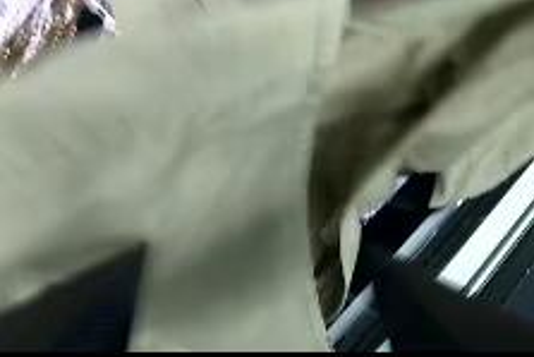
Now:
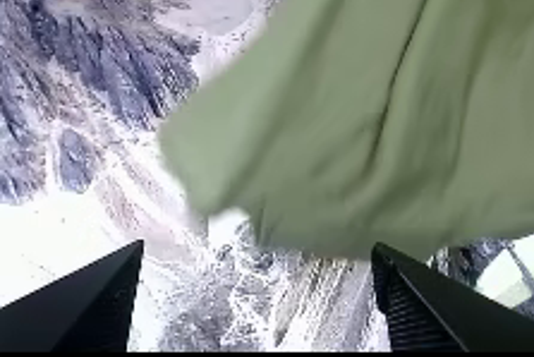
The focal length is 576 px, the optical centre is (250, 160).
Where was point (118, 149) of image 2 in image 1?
out of view
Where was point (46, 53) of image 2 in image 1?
out of view
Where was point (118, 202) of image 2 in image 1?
out of view
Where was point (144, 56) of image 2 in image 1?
out of view
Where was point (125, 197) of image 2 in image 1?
out of view
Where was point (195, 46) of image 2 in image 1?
out of view
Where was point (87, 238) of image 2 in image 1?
out of view
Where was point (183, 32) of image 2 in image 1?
out of view
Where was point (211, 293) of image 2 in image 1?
out of view
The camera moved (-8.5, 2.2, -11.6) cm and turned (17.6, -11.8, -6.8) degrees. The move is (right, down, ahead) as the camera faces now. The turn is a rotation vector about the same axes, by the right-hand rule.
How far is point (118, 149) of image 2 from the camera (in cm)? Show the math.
In image 1: out of view, so can't triangulate
Estimated depth ≈ 47.2 cm
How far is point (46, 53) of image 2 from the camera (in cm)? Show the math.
In image 1: out of view, so can't triangulate
Estimated depth ≈ 49.2 cm
